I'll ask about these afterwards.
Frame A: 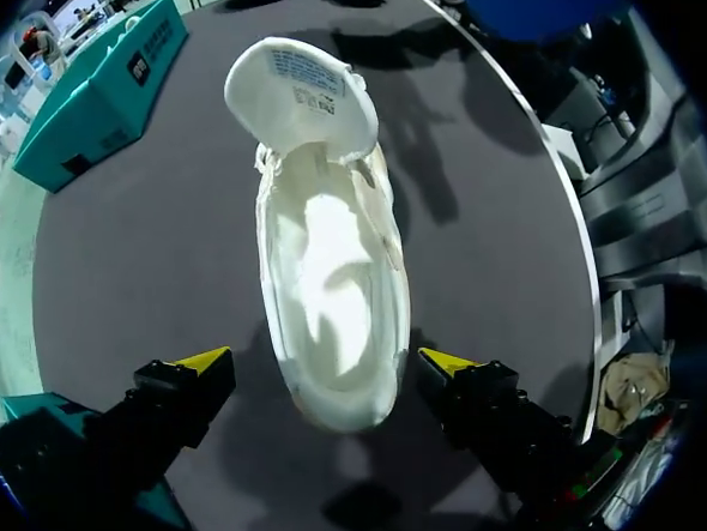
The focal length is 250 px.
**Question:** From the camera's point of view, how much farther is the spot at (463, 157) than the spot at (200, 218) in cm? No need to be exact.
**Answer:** 3

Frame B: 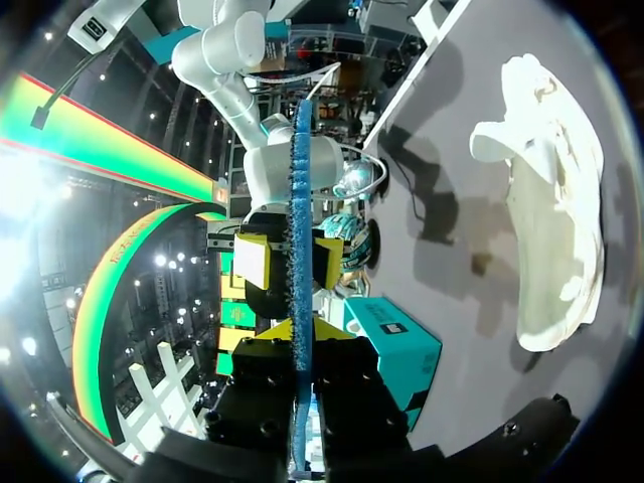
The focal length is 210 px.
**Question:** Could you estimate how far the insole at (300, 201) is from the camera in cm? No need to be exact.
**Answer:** 8

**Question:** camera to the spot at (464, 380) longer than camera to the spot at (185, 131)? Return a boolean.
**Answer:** False

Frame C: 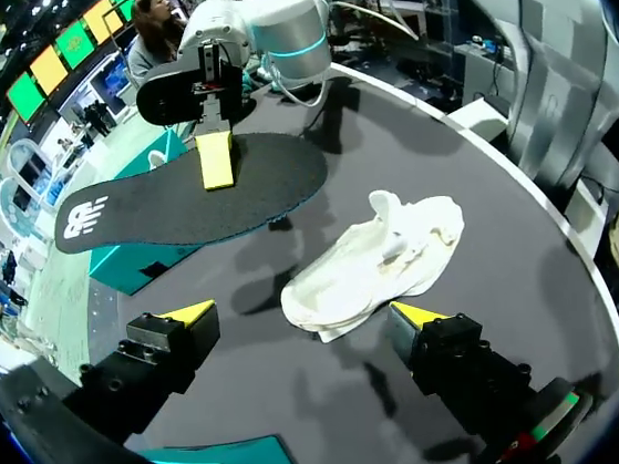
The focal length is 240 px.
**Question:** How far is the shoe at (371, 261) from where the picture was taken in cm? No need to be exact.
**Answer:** 24

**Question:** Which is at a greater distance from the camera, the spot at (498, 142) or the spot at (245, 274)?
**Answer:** spot at (498, 142)

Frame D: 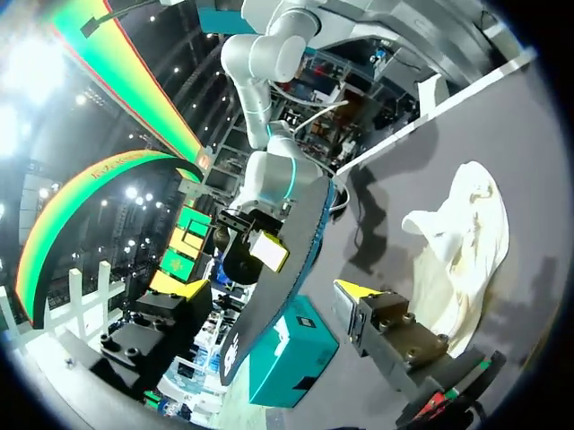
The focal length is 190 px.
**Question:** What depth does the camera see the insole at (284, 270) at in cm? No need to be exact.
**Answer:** 15

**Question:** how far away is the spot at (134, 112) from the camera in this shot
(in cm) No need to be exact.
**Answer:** 287

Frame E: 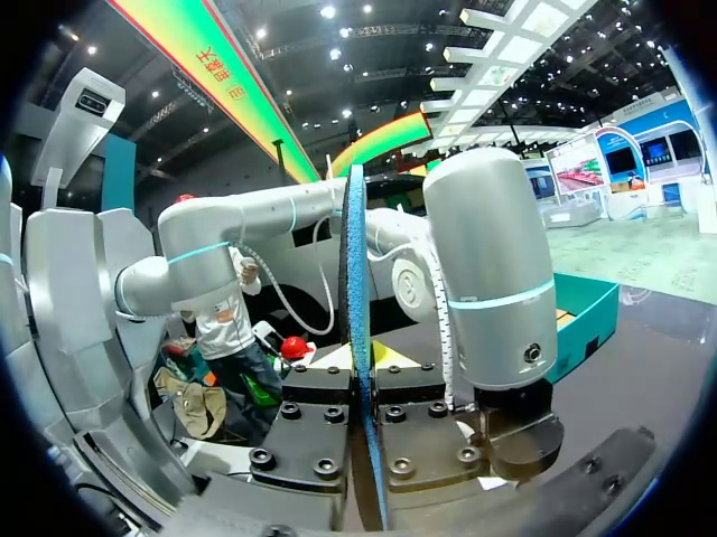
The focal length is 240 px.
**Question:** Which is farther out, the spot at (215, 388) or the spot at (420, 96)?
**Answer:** spot at (420, 96)

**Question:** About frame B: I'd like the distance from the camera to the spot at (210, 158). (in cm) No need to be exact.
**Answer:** 591

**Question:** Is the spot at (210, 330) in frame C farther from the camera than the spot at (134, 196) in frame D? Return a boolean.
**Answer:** False

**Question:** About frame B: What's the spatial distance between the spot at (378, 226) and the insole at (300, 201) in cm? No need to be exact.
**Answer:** 72

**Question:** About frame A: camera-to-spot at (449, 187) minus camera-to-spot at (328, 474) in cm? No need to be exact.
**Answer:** 6

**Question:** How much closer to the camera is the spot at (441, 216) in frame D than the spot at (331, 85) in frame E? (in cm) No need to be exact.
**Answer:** 499

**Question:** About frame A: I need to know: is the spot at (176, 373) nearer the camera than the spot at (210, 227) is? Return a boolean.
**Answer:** True

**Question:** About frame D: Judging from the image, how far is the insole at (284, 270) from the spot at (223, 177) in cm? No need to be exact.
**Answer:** 234

